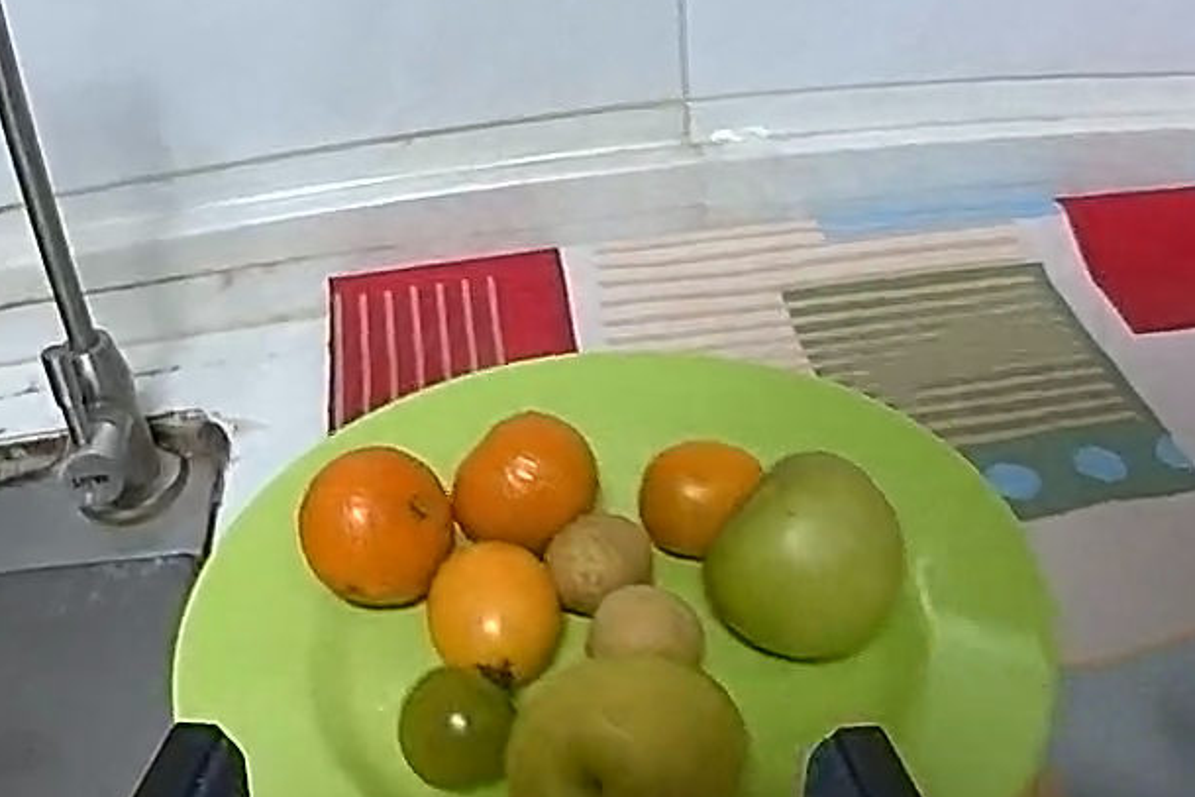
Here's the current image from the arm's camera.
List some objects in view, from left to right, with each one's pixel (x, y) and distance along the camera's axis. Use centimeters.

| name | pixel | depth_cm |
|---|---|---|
| orange tangerine | [375, 523] | 30.5 |
| small green fruit | [456, 723] | 26.2 |
| orange tangerine | [493, 609] | 28.4 |
| orange tangerine | [534, 474] | 31.2 |
| orange tangerine | [689, 491] | 31.2 |
| green apple | [811, 564] | 27.2 |

